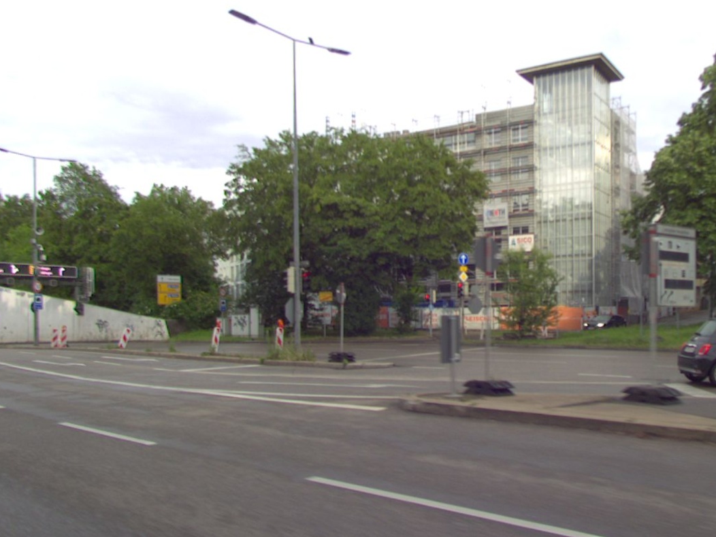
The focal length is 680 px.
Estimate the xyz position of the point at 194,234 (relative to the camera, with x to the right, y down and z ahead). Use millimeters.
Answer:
(-14246, -2814, 62880)

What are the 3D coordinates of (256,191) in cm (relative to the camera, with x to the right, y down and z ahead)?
(-647, -480, 4577)

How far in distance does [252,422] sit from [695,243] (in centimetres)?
2469

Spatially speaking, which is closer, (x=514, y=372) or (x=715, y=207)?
(x=514, y=372)

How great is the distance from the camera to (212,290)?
6331 cm

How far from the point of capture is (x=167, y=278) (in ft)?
209

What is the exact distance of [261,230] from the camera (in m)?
47.4

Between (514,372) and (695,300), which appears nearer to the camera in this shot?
(514,372)

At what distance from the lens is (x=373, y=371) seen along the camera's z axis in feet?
69.0

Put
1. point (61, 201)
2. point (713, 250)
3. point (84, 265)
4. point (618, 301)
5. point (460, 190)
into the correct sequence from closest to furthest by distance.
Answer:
1. point (713, 250)
2. point (460, 190)
3. point (618, 301)
4. point (84, 265)
5. point (61, 201)

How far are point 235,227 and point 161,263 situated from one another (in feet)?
60.8

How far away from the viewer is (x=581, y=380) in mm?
16044

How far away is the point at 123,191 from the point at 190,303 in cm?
2416

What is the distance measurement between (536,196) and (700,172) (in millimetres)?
27663

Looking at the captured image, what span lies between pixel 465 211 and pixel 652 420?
42.1m

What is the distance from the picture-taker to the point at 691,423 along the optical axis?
24.6ft

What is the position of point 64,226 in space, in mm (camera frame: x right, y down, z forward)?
(-32494, -4387, 81232)

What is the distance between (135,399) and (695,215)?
1148 inches

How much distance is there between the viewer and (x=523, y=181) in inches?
2427

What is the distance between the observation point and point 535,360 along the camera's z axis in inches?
943

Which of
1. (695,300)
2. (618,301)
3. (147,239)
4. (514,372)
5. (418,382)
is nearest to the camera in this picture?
(418,382)

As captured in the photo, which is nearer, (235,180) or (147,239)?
(235,180)

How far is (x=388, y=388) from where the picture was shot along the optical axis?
1470cm
